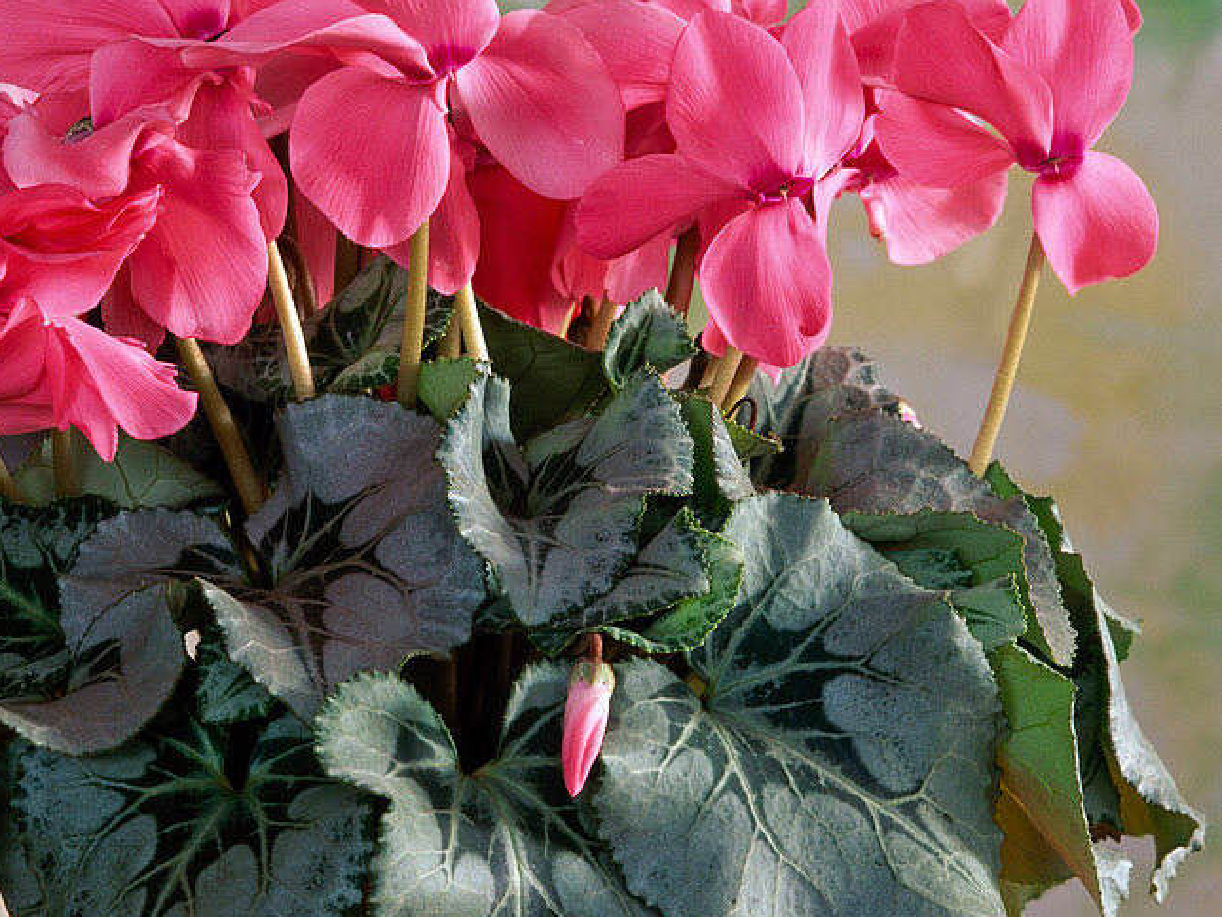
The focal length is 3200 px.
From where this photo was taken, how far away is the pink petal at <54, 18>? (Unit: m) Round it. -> 0.65 m
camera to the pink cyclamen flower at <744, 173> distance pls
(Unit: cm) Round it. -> 66 cm
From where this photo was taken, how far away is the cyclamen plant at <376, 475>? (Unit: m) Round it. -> 0.66 m
